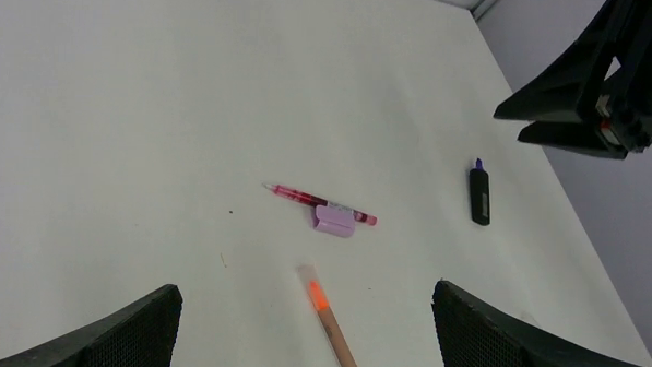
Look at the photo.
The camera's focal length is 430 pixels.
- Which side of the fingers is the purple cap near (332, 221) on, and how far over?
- Right: 24 millimeters.
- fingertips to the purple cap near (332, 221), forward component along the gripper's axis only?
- 184 millimeters.
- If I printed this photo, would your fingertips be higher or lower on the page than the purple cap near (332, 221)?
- Lower.
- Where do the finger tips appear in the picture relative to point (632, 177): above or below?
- Below.
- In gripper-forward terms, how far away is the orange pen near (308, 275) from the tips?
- 135 millimeters.
